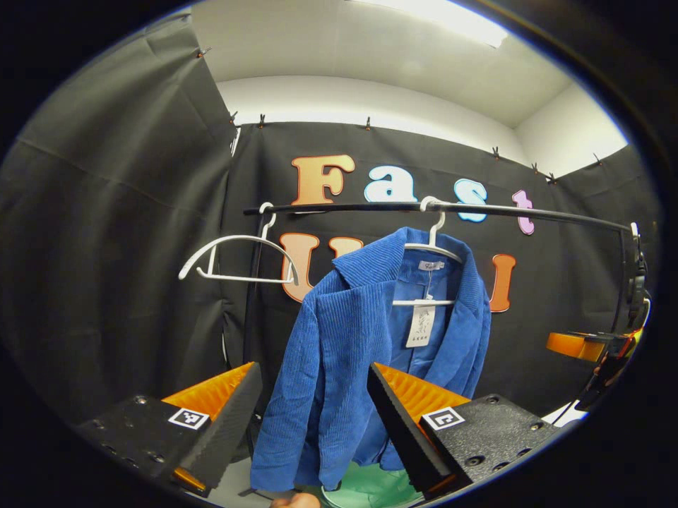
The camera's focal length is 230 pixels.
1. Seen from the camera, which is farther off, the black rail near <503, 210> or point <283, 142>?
Point <283, 142> is more distant.
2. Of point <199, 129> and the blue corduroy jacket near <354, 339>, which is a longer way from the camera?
Probably point <199, 129>.
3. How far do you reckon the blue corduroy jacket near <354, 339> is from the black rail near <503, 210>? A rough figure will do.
About 13 inches apart.
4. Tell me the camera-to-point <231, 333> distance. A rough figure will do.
It's 35 inches away.
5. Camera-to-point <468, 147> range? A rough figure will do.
Its depth is about 40 inches.
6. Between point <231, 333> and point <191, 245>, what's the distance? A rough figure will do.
It's about 19 inches.
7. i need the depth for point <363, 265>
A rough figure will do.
Around 11 inches.
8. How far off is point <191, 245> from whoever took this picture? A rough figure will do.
Close to 28 inches.
